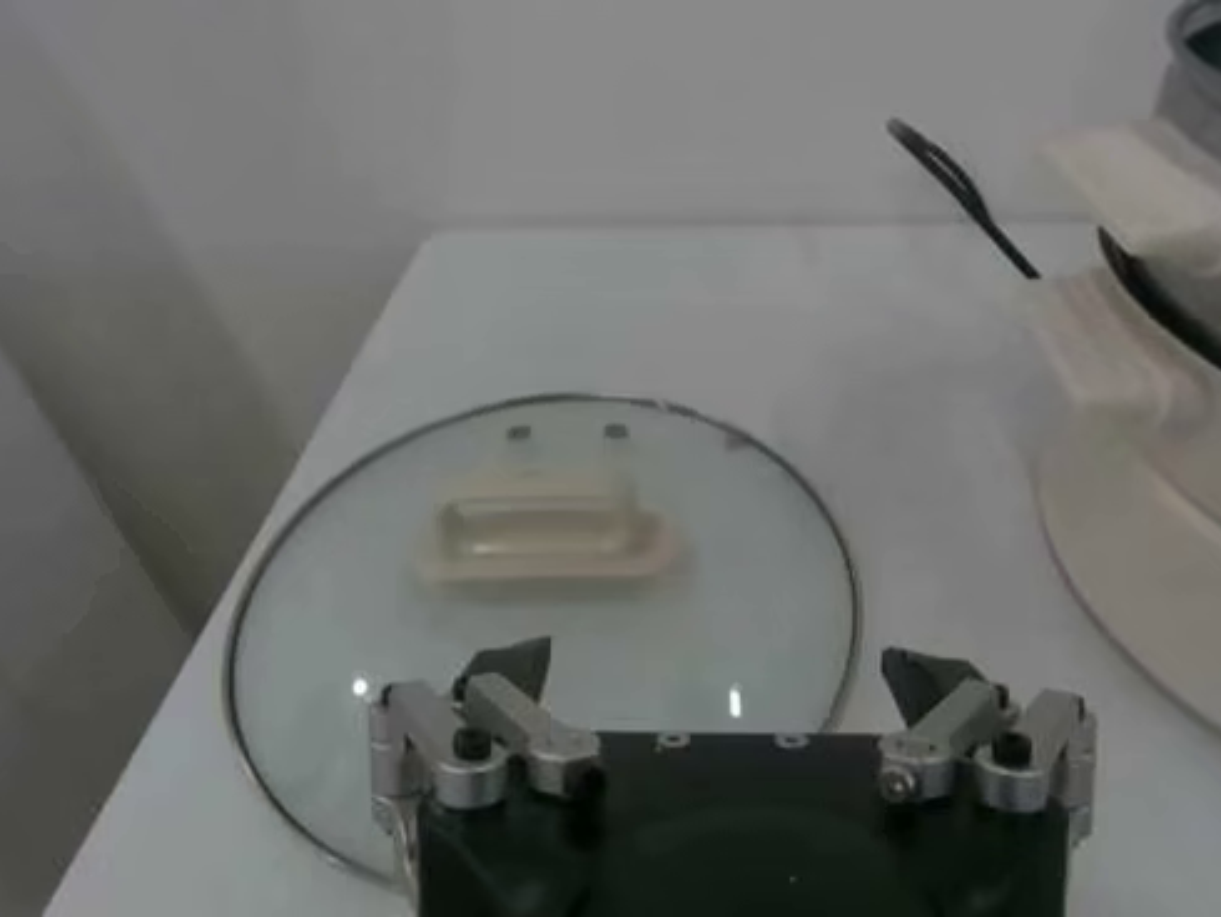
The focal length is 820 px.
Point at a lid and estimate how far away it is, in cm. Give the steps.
Pixel: (601, 524)
Endpoints: (231, 715), (824, 507)
Span in pixels = √((824 − 231)² + (715 − 507)²) = 628 px
Real span ≈ 27.8 cm
Distance from the camera = focal length × real span / span in pixels = 820 × 27.8 / 628 = 36.3 cm
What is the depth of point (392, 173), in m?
0.624
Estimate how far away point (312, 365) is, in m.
0.735
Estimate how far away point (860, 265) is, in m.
0.596
